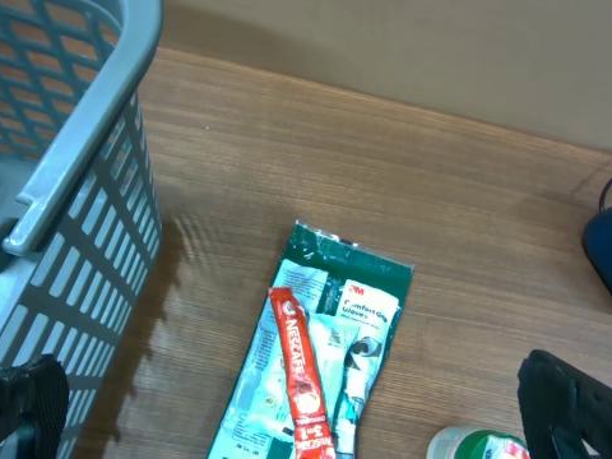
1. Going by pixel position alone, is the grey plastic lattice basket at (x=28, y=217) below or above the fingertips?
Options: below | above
above
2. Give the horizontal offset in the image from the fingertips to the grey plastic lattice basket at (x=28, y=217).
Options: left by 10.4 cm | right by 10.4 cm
left by 10.4 cm
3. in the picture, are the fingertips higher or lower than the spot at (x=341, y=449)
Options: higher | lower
higher
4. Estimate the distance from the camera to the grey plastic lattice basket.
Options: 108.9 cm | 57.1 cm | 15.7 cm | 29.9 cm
15.7 cm
